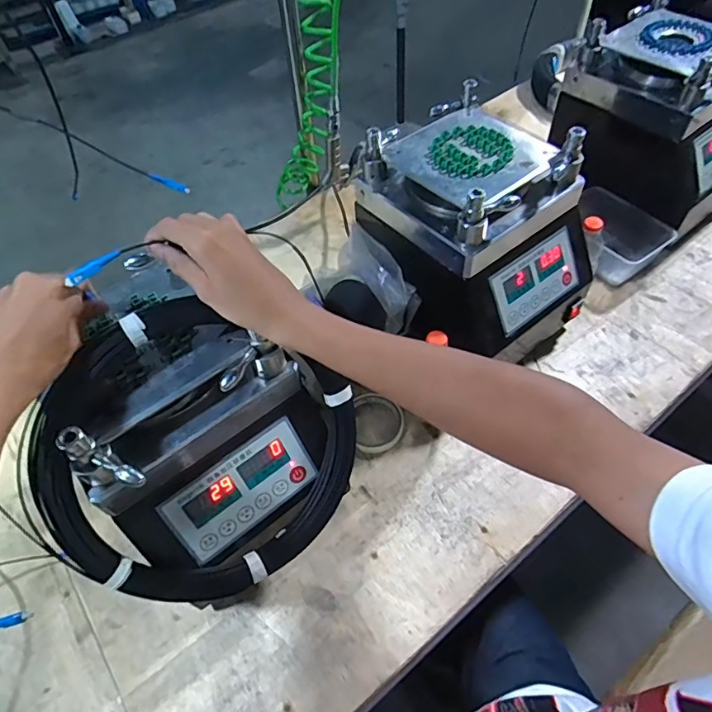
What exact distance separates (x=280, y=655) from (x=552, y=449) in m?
0.399

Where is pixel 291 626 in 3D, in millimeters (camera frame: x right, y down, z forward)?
(-73, 310, 568)

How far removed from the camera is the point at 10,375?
35.6 centimetres

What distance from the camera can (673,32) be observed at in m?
0.775

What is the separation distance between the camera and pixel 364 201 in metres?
0.679

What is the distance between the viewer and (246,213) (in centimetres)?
246.5

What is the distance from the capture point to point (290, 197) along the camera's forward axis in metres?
1.020

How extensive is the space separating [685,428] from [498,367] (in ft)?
5.020

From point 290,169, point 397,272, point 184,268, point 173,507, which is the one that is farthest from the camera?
point 290,169

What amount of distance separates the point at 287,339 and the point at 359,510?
12.38 inches

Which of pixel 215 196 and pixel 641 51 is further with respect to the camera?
pixel 215 196

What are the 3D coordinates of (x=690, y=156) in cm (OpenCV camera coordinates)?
(50.8, -30.3, 75.3)

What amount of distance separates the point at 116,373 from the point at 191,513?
6.06 inches

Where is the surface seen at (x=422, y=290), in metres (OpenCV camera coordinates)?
(0.094, -0.093, 0.705)

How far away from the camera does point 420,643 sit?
55.4cm

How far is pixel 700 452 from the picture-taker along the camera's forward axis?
157.7 centimetres

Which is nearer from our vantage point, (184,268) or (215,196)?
(184,268)

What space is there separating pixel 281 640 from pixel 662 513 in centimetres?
44.3

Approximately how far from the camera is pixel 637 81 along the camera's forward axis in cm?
78.4

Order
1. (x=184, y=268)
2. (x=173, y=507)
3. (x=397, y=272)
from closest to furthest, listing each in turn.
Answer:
(x=184, y=268) → (x=173, y=507) → (x=397, y=272)

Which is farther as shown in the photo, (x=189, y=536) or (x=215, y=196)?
(x=215, y=196)

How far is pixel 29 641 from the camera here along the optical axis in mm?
574

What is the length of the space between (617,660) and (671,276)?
32.27 inches
